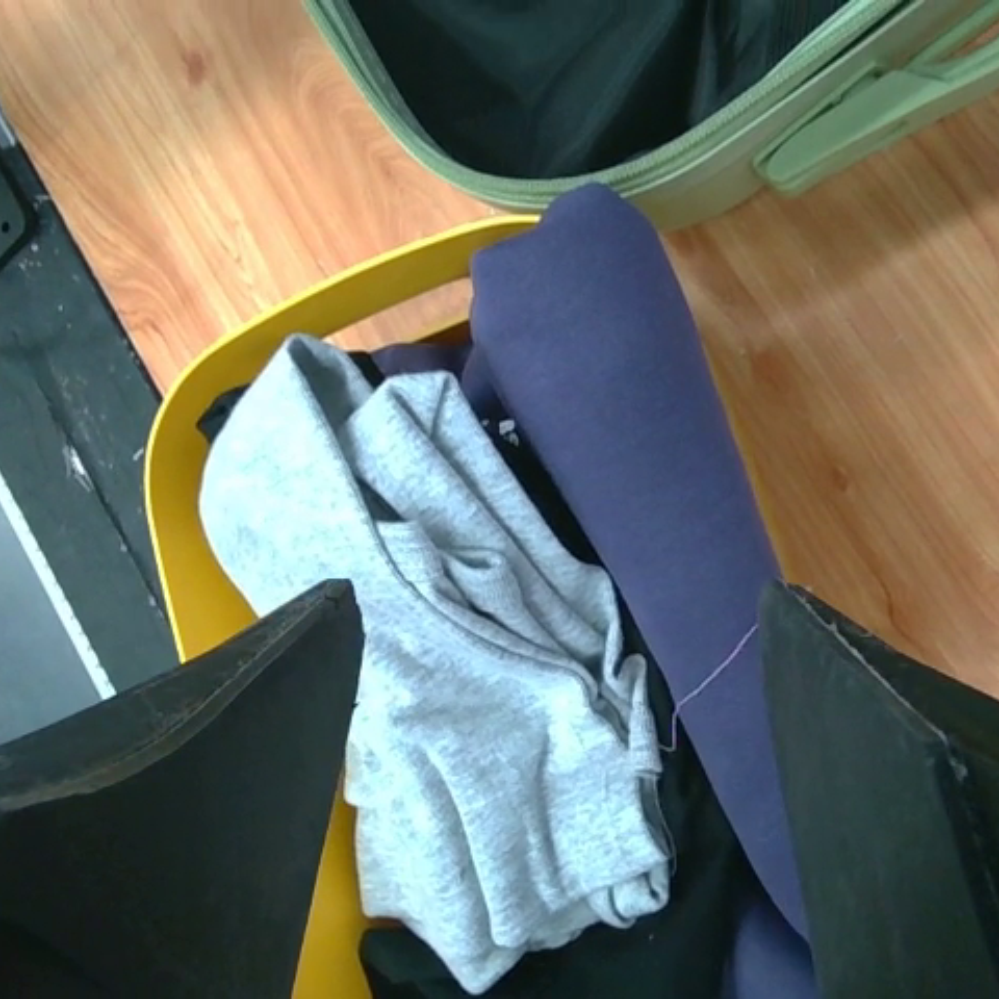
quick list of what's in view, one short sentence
Grey, navy and black clothes in a yellow container, an open green case, dark gripper fingers and the floor.

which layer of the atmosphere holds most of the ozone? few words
The stratosphere

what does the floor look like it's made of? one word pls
Wood

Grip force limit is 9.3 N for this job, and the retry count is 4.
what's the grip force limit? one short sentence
The grip force limit is 9.3 N.

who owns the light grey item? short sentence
I can't tell who owns it from the photo.

If you want to line up with the grey garment located at (458, 627), is it a left or a right move?
left

